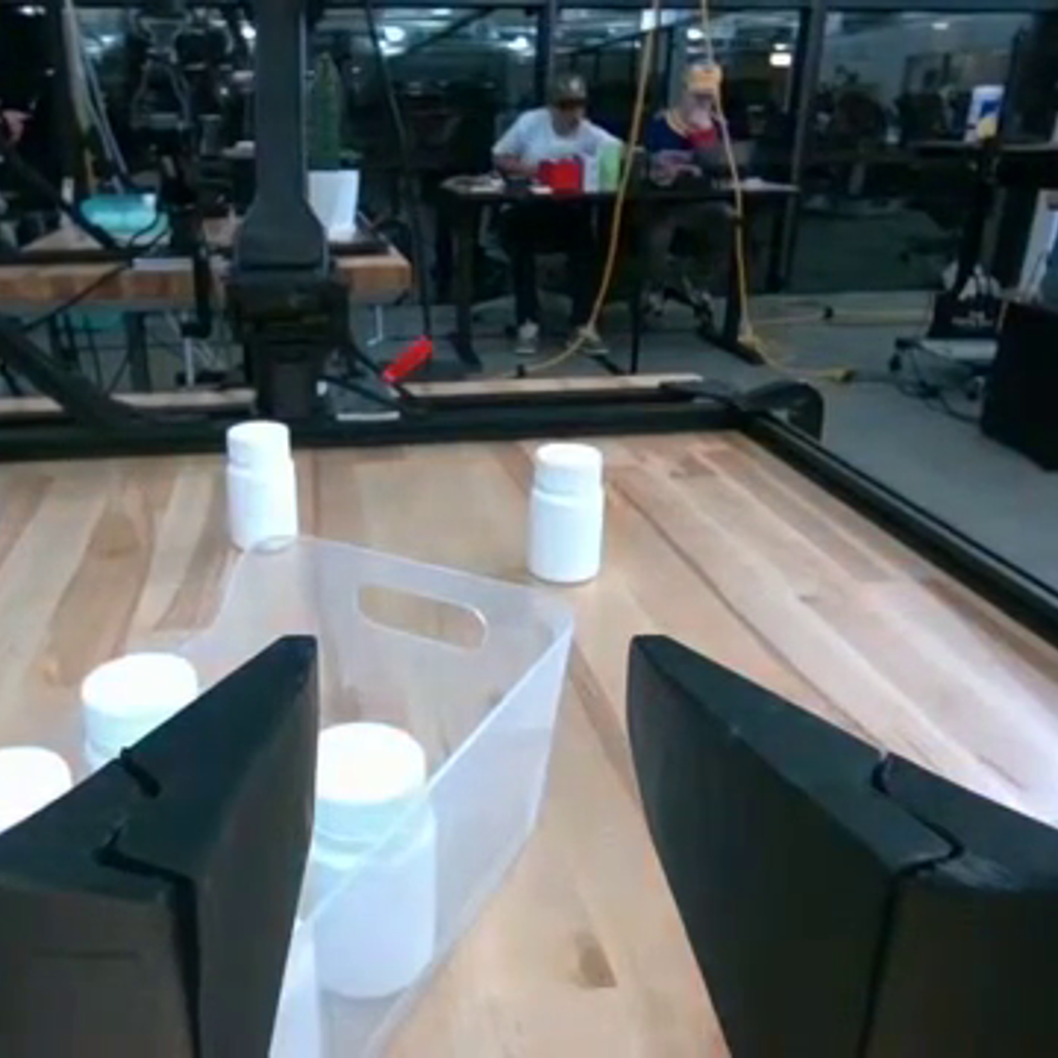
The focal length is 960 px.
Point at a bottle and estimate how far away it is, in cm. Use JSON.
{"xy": [568, 468], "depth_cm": 50.8}
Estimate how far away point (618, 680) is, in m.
0.44
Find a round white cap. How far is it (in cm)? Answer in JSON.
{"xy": [136, 689], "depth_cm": 29.5}
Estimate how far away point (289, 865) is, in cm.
8.8
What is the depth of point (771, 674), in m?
0.44
